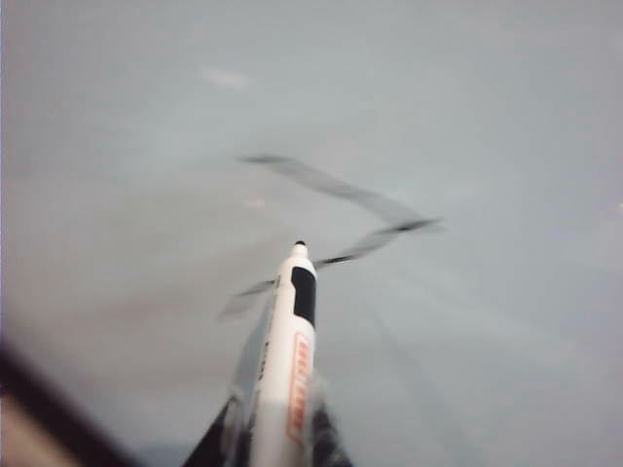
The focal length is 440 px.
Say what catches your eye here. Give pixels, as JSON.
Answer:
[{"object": "pen", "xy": [290, 361]}]

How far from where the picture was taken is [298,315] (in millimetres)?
130

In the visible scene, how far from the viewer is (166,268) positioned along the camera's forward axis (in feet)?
0.956
